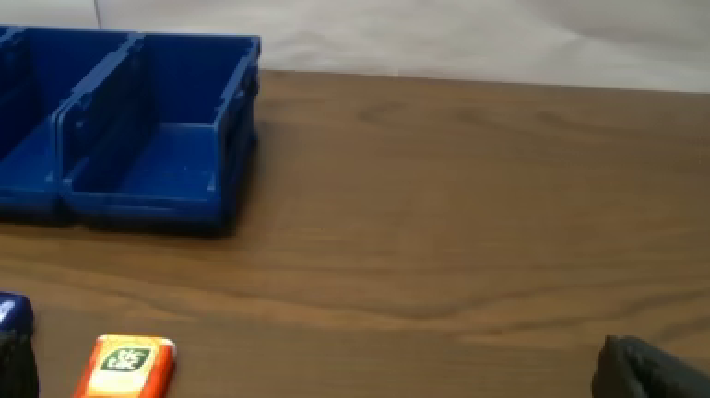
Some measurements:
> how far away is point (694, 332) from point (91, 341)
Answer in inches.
12.8
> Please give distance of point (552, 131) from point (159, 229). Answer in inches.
13.3
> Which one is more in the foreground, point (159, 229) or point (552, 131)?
point (159, 229)
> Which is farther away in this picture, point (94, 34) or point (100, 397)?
point (94, 34)
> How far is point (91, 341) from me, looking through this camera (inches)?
12.3
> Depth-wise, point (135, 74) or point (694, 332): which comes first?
point (694, 332)
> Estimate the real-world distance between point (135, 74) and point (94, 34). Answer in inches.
2.5
